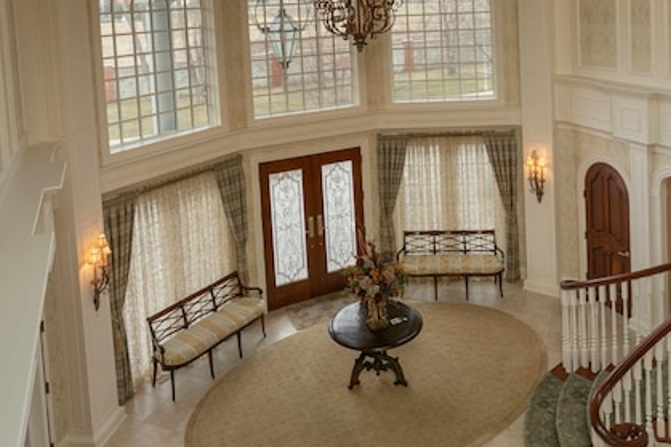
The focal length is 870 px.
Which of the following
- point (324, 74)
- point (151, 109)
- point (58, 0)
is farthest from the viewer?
point (324, 74)

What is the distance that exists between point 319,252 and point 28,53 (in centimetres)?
589

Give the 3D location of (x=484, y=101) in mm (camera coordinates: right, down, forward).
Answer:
(2244, -1833, 12977)

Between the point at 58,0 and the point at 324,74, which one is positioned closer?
the point at 58,0

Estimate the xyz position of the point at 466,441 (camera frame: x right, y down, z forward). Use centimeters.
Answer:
(134, 222, 876)

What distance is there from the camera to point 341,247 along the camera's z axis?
537 inches

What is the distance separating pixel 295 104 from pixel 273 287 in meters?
2.73

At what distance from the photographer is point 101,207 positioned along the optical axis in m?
9.62

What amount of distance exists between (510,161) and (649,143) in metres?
2.96

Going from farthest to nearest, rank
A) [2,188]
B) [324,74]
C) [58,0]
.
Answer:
[324,74]
[58,0]
[2,188]

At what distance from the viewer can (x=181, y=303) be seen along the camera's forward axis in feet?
36.3

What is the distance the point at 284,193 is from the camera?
12.9 metres

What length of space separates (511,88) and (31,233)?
31.6ft

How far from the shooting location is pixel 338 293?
44.5 ft

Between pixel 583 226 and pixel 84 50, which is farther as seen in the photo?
pixel 583 226

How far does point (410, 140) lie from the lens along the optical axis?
13.4 metres

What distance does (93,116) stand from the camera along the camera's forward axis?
30.8 ft

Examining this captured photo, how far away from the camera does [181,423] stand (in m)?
9.63

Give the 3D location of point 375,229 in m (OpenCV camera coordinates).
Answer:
(0.64, 0.10, 13.71)

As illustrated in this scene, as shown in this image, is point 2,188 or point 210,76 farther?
point 210,76

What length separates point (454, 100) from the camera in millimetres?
13225

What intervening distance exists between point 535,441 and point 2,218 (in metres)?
5.83

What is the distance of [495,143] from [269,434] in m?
5.91
